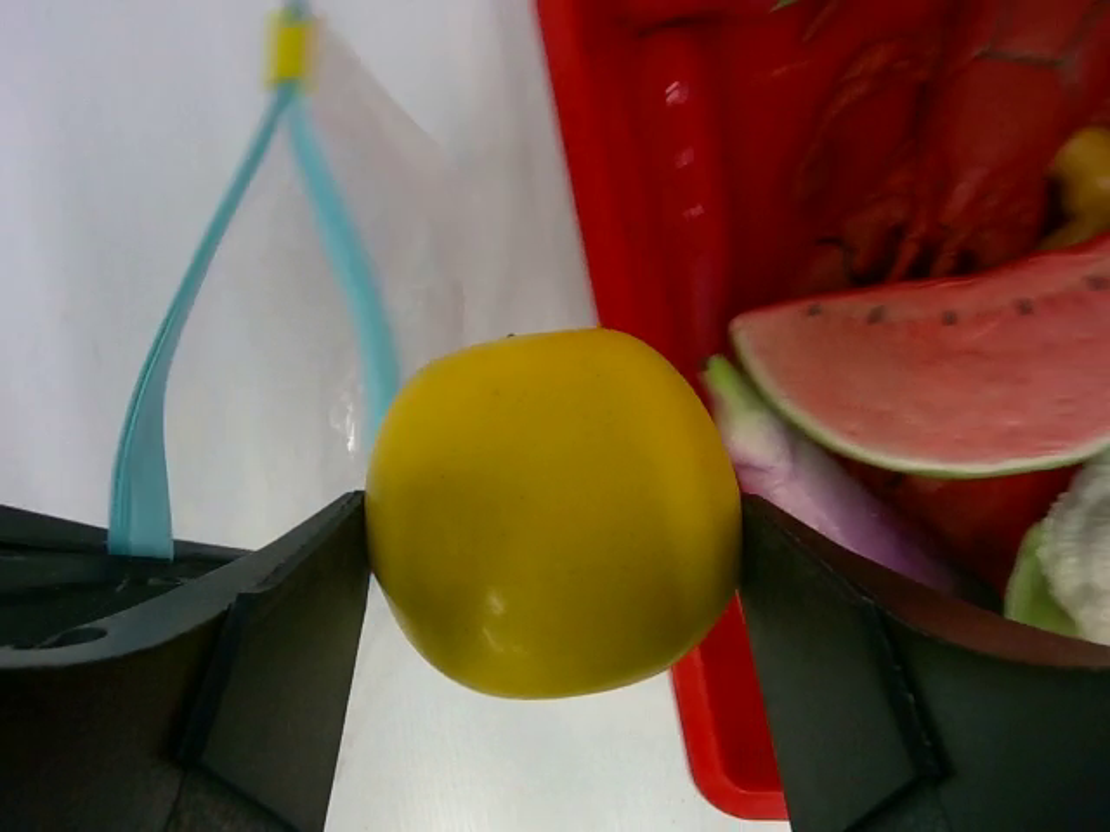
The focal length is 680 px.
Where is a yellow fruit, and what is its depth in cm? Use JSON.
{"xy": [552, 494], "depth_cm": 11.9}
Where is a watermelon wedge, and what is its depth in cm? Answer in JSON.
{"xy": [968, 377], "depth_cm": 20.6}
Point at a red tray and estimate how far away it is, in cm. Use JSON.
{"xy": [687, 99], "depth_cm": 25.6}
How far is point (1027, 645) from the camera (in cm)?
6.9
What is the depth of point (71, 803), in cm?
6.0
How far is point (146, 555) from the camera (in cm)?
15.8
